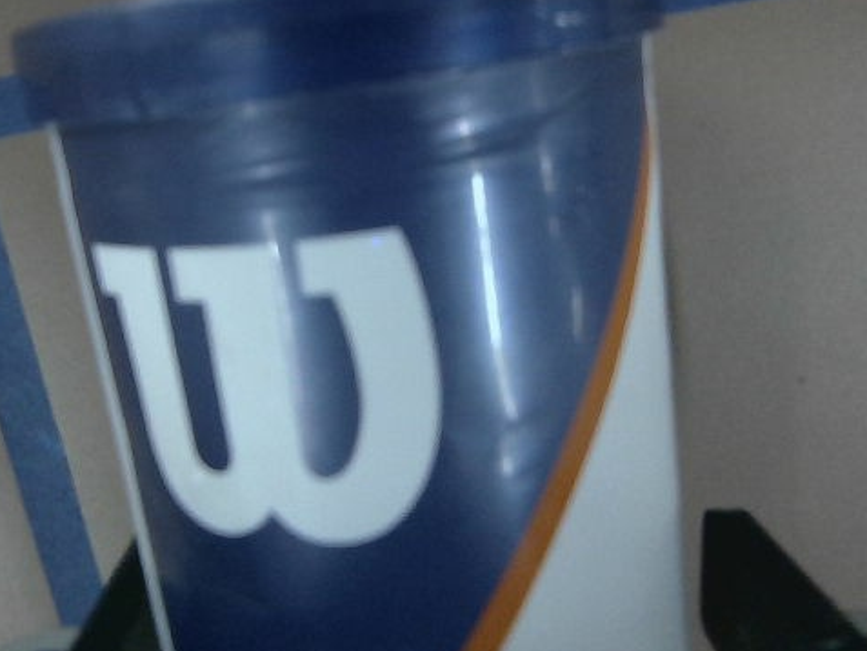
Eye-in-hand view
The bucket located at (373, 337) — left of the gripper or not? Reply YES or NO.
YES

